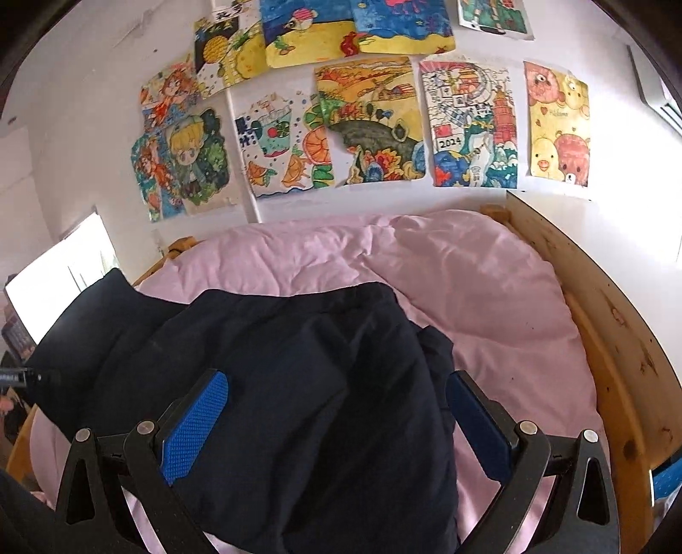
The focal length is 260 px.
**What's the 3D distance the surface at (214, 505) to the surface at (414, 418)? Roughly is fine. Write numbers in words.**
Sixteen centimetres

**From the camera's point of view, is the pink duvet at (469, 290) more than 80 centimetres away?**
Nope

**What's the distance from my viewpoint to the surface at (562, 322)? Roughly is fine. Write numbers in words.**
Twenty-seven centimetres

**Given the surface at (214, 505) and the surface at (316, 322), return the one closer to the camera.**
The surface at (214, 505)

